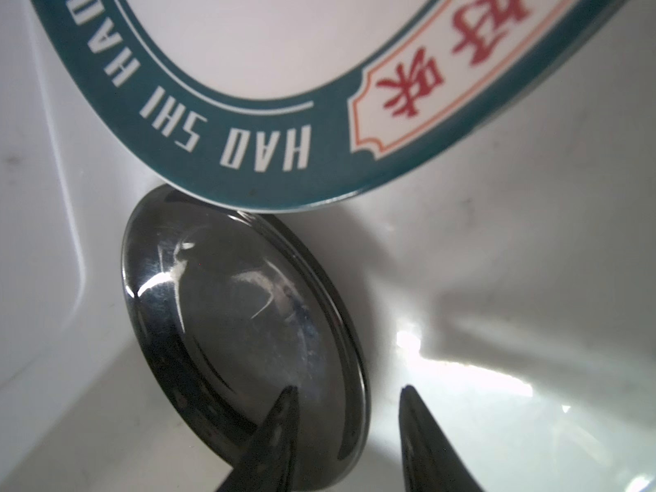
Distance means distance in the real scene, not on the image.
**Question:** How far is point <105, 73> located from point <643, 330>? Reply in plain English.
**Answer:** My estimate is 174 mm.

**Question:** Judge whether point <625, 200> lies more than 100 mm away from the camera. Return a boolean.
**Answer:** False

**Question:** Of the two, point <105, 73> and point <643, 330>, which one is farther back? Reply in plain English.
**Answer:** It's point <105, 73>.

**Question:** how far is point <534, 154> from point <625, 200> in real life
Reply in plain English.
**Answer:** My estimate is 22 mm.

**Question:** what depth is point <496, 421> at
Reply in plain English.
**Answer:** Looks like 93 mm.

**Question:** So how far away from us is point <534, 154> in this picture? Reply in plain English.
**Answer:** About 66 mm.

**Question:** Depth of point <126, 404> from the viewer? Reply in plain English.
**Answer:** 186 mm or so.

